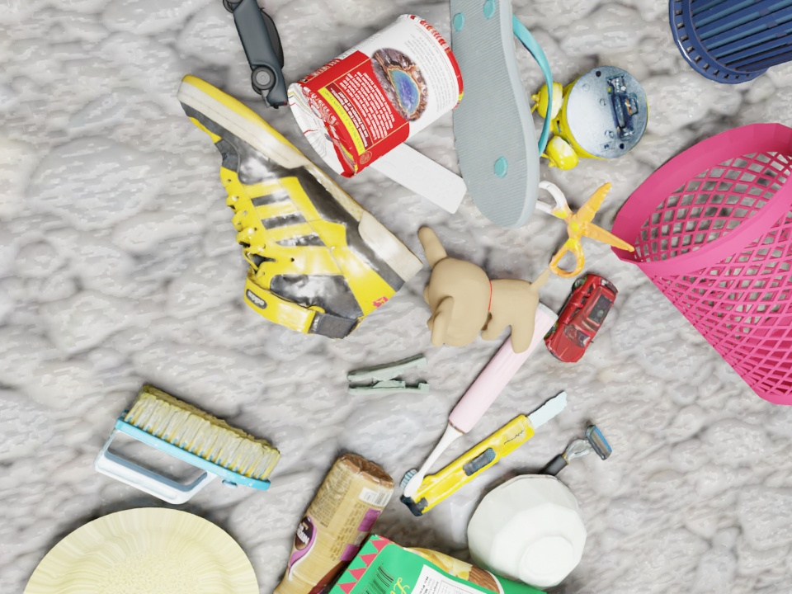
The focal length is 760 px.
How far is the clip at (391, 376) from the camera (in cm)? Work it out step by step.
Edge pixels: (348, 390), (427, 381)
Physical size across the view: about 7.3 cm
Size in the image = sqrt((427 - 348)^2 + (390 - 381)^2) = 80 px
Distance = focal length * physical size / size in the image = 760 * 7.3 / 80 = 69.3 cm
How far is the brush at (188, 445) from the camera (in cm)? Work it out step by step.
Edge pixels: (118, 417), (266, 489)
Physical size across the view: about 13.8 cm
Size in the image = sqrt((266 - 118)^2 + (489 - 417)^2) = 165 px
Distance = focal length * physical size / size in the image = 760 * 13.8 / 165 = 63.6 cm
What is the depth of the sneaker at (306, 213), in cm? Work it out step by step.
Edge pixels: (178, 90), (401, 288)
Physical size across the view: about 24.4 cm
Size in the image = sqrt((401 - 178)^2 + (288 - 90)^2) = 298 px
Distance = focal length * physical size / size in the image = 760 * 24.4 / 298 = 62.2 cm
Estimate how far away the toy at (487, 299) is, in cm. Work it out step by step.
Edge pixels: (426, 284), (545, 284)
Physical size across the view: about 10.6 cm
Size in the image = 545 - 426 = 119 px
Distance = focal length * physical size / size in the image = 760 * 10.6 / 119 = 67.7 cm
